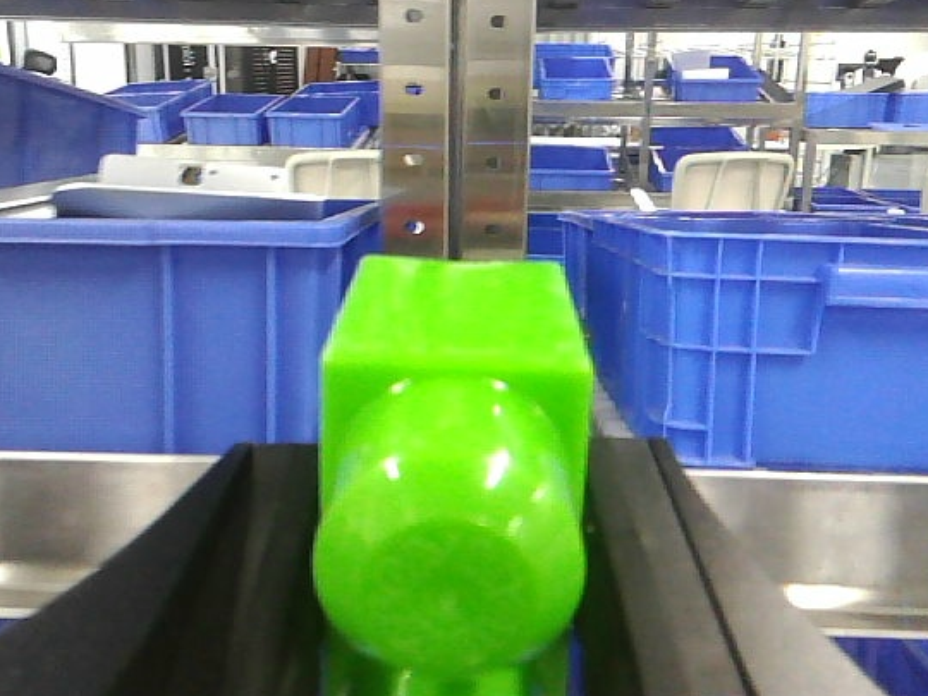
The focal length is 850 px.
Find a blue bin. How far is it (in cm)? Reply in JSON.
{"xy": [129, 327], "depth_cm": 52.5}
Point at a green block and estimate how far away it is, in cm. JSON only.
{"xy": [454, 361], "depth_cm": 9.1}
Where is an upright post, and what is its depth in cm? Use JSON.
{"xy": [457, 71], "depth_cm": 60.6}
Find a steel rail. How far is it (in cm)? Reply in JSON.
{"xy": [78, 533], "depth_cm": 50.2}
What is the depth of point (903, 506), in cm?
51.2
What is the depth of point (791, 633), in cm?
7.2
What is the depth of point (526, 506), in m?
0.082
